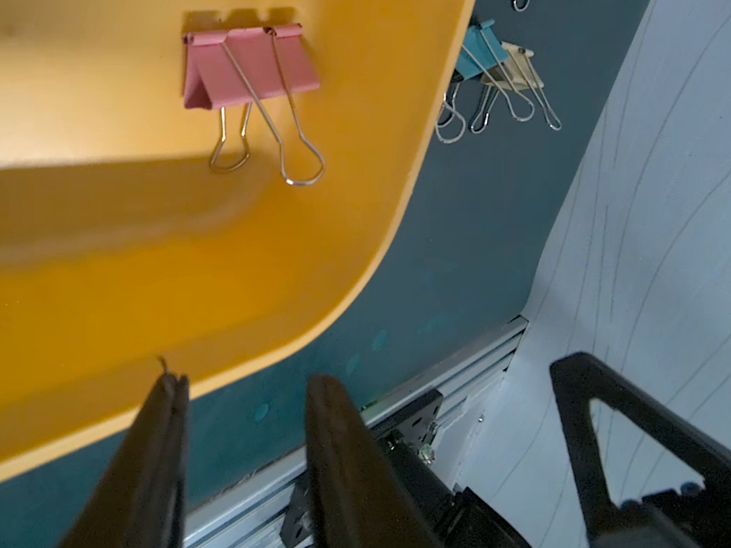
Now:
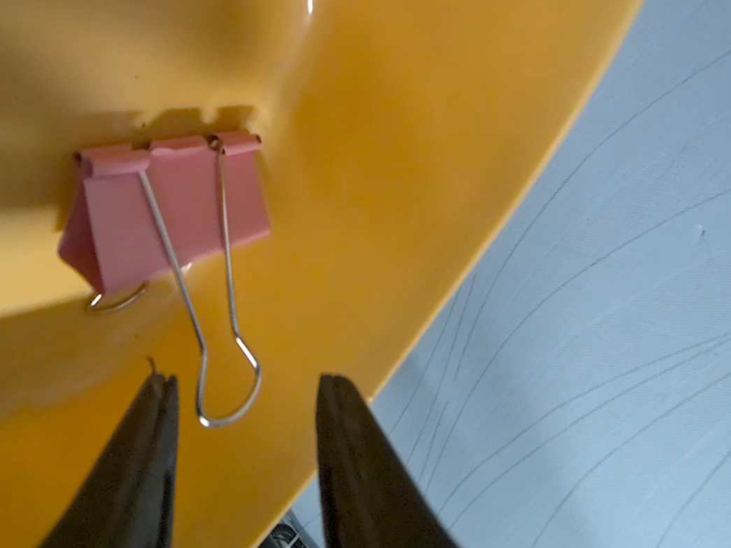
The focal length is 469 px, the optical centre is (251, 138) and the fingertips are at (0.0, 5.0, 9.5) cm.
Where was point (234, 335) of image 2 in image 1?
[301, 139]
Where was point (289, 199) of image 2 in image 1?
[326, 63]
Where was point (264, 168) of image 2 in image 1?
[307, 47]
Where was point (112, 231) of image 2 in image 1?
[211, 76]
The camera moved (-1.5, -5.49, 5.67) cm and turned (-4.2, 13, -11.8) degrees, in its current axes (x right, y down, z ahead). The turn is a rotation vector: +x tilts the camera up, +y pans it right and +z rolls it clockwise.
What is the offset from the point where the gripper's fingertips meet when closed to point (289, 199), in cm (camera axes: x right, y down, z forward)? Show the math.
Match in image 1: (326, 63)
Lens distortion: small
Corrected for the turn = (326, 63) rotated by (4.2, -13, 11.8) degrees = (237, 35)
Shift in y = 35 - 199 = -164 px
Pixels from centre = 35 - 138 = -103 px
Depth = (focal length * move down - pixels from centre * move ahead) / shift = (469 * (-5.49) - (-103) * 5.67) / (-164) = (-2574.81 - (-584.01)) / (-164) = -1990.8 / (-164) = 12.1 cm
Right of the camera = (x - centre x) * depth / focal length = (289 - 251) * 12.1 / 469 = 1.0 cm
Down from the camera = (y - centre y) * depth / focal length = (199 - 138) * 12.1 / 469 = 1.6 cm
From the fingertips = (right, down, depth) - fingertips = (1.0, 1.6, 12.1) - (0.0, 5.0, 9.5) = (1.0, -3.4, 2.6) cm
Is that point where the fingertips would close? no
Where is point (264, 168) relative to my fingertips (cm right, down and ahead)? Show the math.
Match in image 1: (307, 47)
Lens distortion: small
Corrected for the turn = (307, 47) rotated by (4.2, -13, 11.8) degrees = (222, 14)
Shift in y = 14 - 168 = -154 px
Pixels from centre = 14 - 138 = -124 px
Depth = (focal length * move down - pixels from centre * move ahead) / shift = (469 * (-5.49) - (-124) * 5.67) / (-154) = (-2574.81 - (-703.08)) / (-154) = -1871.73 / (-154) = 12.2 cm
Right of the camera = (x - centre x) * depth / focal length = (264 - 251) * 12.2 / 469 = 0.3 cm
Down from the camera = (y - centre y) * depth / focal length = (168 - 138) * 12.2 / 469 = 0.8 cm
From the fingertips = (right, down, depth) - fingertips = (0.3, 0.8, 12.2) - (0.0, 5.0, 9.5) = (0.3, -4.2, 2.7) cm
Is that point where the fingertips would close? no
